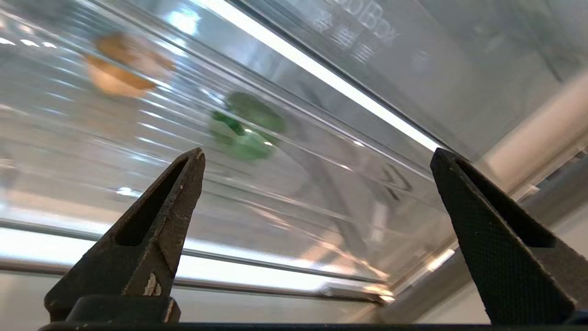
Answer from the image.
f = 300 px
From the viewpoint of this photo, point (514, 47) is 224 mm away.
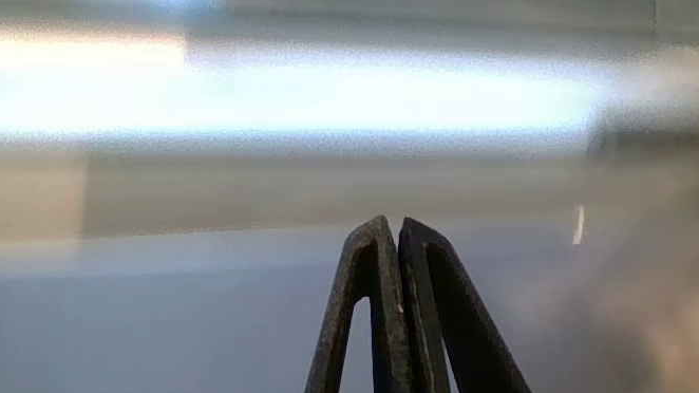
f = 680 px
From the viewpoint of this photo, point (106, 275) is 282 mm away.
